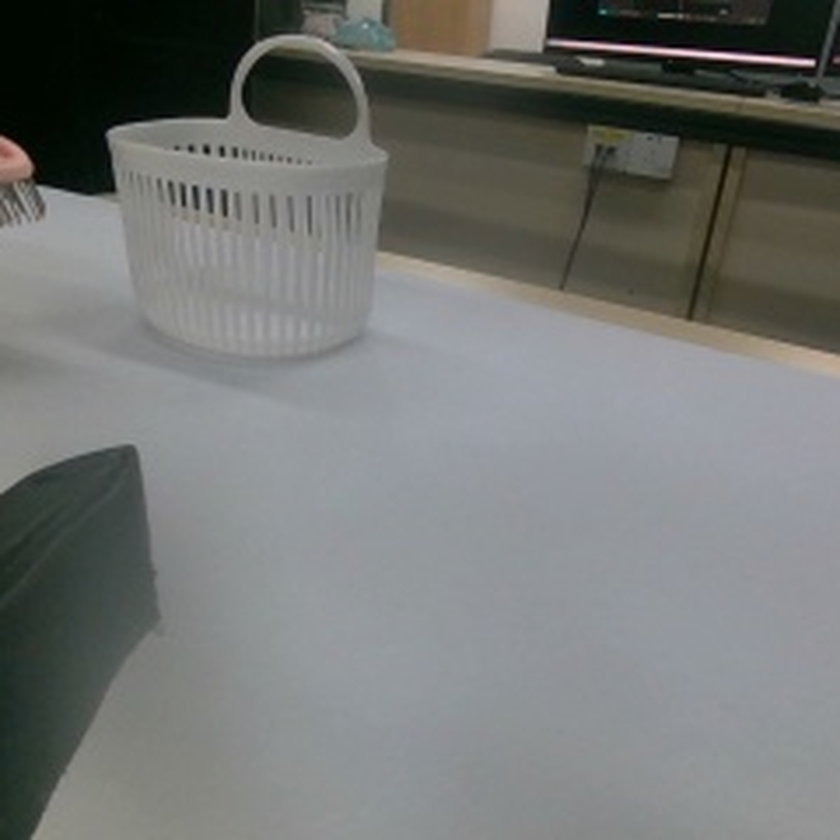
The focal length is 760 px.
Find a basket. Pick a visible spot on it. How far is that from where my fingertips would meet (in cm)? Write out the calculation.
Where the fingertips would meet: at (510, 477), depth ~ 11.2 cm
Basket: at (246, 197), depth ~ 32.6 cm
Ahead = object depth - fingertip depth = 32.6 - 11.2 = 21.4 cm
Right of the fingertips ~ -9.6 cm
Down from the fingertips ~ -10.5 cm
Total distance = sqrt(ahead**2 + right**2 + down**2) = sqrt(21.4**2 + (-9.6)**2 + (-10.5)**2) = 25.7 cm
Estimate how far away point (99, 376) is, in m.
0.341
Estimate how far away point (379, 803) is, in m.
0.169
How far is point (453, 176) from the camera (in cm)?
159.9
